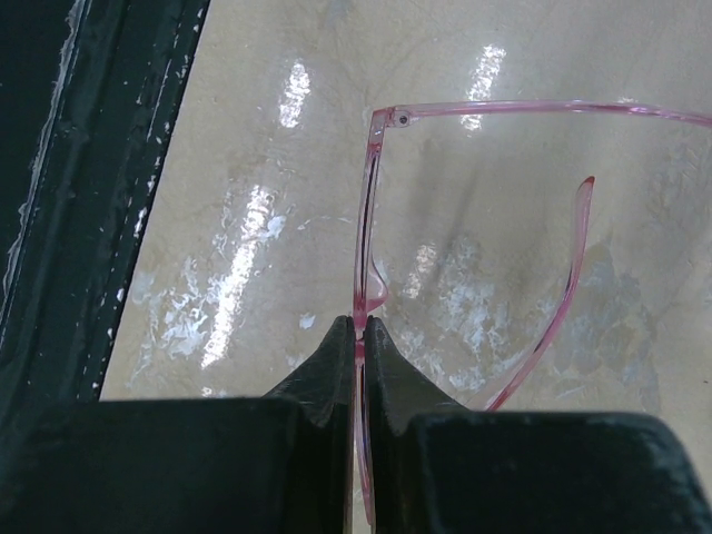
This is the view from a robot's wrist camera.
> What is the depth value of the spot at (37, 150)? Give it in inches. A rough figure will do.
10in
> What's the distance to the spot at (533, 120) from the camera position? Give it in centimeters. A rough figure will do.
26cm
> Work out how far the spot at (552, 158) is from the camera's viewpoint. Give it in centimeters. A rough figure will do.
26cm
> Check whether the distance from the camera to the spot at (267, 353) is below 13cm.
no
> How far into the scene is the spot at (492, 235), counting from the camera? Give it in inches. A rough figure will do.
10in
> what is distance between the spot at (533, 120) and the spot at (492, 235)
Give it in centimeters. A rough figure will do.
7cm
